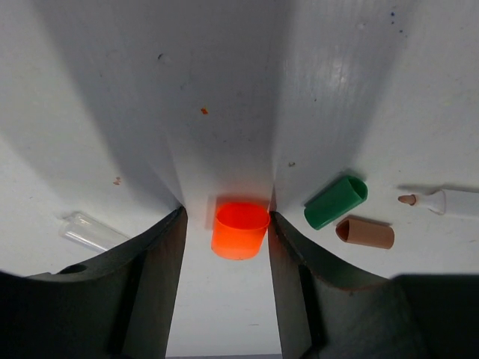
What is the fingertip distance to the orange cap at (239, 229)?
19mm
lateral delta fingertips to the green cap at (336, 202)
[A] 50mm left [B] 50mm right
[B] 50mm right
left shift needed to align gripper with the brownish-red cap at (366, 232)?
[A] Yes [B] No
[B] No
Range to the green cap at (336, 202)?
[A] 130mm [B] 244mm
[A] 130mm
